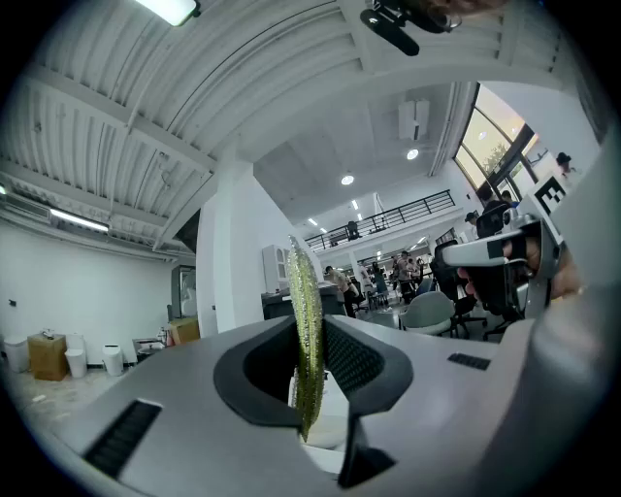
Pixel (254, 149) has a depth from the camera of 120.7 cm.
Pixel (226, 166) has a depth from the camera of 114.7 cm.
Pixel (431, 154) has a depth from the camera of 414.8 cm.
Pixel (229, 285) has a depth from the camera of 80.0 cm.
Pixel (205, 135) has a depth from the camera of 107.5 cm.
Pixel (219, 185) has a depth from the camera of 111.4 cm.
